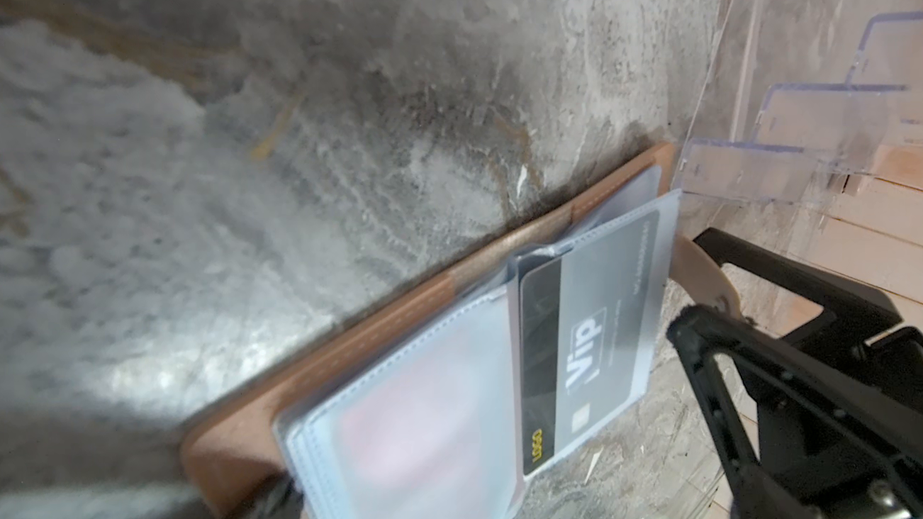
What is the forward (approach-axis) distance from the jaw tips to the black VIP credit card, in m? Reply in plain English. 0.067 metres from the fingertips.
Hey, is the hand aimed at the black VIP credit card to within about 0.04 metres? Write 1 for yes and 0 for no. 1
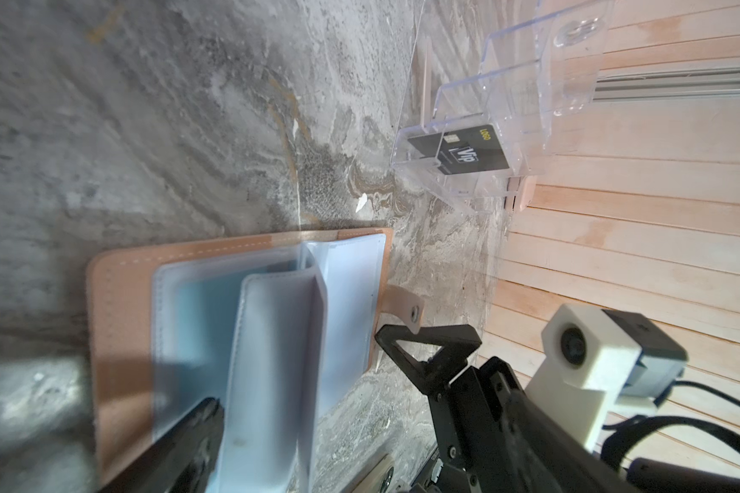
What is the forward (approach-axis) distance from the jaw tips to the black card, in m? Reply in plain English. 0.151 metres from the fingertips.
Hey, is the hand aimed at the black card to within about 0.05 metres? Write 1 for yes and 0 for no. 0
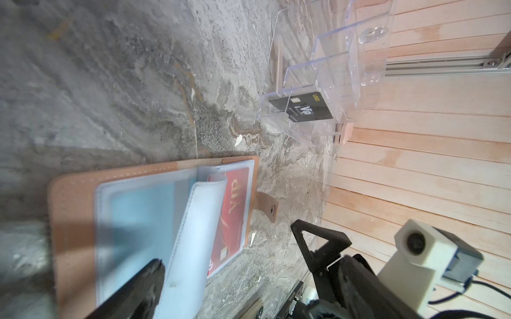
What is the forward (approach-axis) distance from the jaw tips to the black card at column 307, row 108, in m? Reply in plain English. 0.146 metres from the fingertips.
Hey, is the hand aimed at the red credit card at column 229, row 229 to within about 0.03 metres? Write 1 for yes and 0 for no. 0
